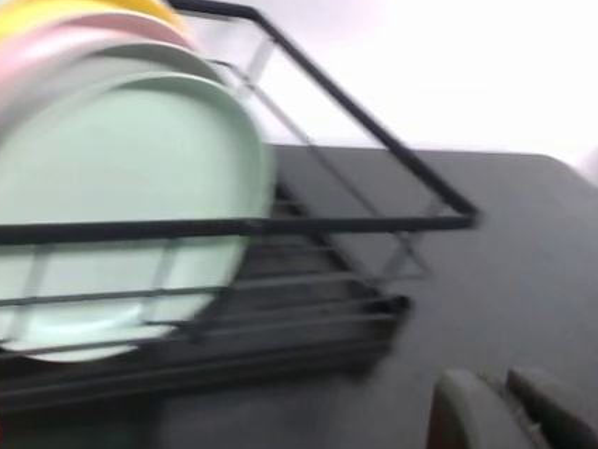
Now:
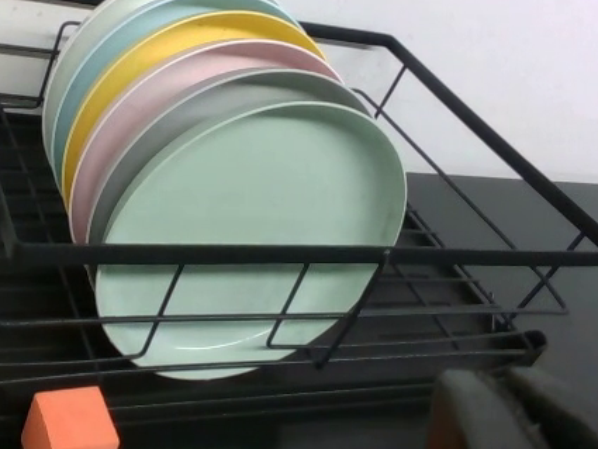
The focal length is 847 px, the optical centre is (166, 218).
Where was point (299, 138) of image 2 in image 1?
[162, 110]
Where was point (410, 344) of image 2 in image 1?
[282, 312]
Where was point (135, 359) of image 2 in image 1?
[3, 344]
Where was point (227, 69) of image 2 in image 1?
[84, 41]
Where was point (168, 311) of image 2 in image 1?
[35, 293]
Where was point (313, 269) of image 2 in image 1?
[182, 243]
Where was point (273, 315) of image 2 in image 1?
[147, 292]
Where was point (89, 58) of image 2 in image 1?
out of view
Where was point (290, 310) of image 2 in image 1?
[164, 286]
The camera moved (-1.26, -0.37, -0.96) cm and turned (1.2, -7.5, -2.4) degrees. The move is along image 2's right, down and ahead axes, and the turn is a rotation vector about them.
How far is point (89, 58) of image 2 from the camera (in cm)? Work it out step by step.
Same point in image 1: out of view, so can't triangulate
Depth by eye ≈ 51.3 cm
